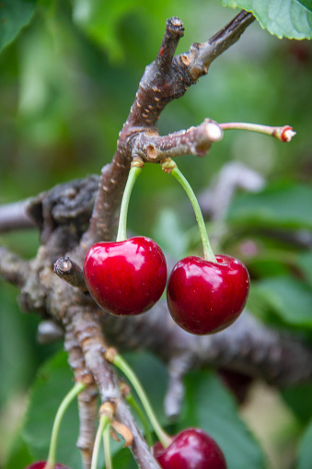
open gripper how much for the cherry at x=125, y=275 in inches? Round it.
=> ~1 inch.
Can you tell how far the cherry at x=125, y=275 is from the camera in inches? Round it.
=> ~9 inches.
what depth is the cherry stem at x=195, y=205 at
Use inches. Round it.
=> ~9 inches.
At what distance from the camera does the brown branch at x=149, y=111 appear in inches? Round it.
=> ~9 inches.
From the camera, how far is the branch node at x=70, y=273 in inches? Round it.
=> ~10 inches.
size check: the brown branch at x=149, y=111 or the cherry stem at x=195, y=205, which wins?
=> The brown branch.
